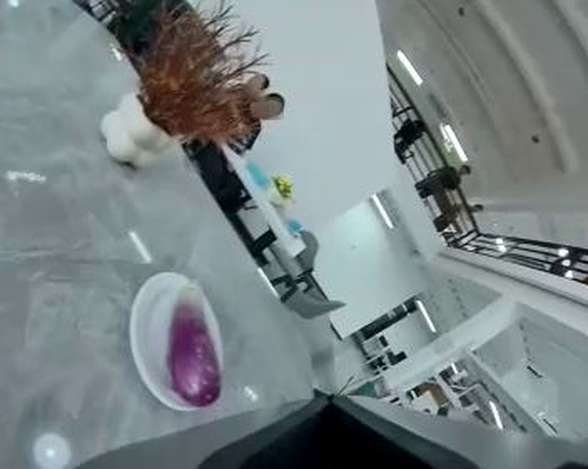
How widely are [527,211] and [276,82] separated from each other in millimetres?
5700

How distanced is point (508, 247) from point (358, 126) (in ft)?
11.48

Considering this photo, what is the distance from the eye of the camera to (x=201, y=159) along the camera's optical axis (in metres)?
1.85

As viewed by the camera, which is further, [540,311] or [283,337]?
[540,311]

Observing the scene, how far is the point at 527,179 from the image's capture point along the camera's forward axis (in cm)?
479.1

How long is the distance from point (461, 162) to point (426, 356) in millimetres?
6458

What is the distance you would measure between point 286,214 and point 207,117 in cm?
140.9

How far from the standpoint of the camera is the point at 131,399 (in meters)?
0.17

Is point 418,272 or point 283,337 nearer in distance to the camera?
point 283,337

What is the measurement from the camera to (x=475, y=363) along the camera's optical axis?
201.3 cm

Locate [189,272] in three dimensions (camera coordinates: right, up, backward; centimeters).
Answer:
(-16.7, -5.7, -39.0)

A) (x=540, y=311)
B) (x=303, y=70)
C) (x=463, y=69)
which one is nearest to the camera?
(x=540, y=311)

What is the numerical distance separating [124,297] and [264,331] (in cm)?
30.6

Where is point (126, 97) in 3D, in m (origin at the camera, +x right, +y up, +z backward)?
(-0.265, 0.221, -0.354)

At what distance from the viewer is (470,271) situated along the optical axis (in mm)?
3430

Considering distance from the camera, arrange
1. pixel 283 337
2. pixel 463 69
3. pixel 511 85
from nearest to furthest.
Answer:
pixel 283 337 < pixel 511 85 < pixel 463 69

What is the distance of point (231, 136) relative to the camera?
413 mm

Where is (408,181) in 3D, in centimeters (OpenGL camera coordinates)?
(210.1, 105.0, -444.9)

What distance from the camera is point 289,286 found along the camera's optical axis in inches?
62.19

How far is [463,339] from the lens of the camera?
227.4cm

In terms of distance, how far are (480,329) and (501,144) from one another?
540.3cm

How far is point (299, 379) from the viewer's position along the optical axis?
0.48 meters

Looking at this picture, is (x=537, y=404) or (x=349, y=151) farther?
(x=349, y=151)
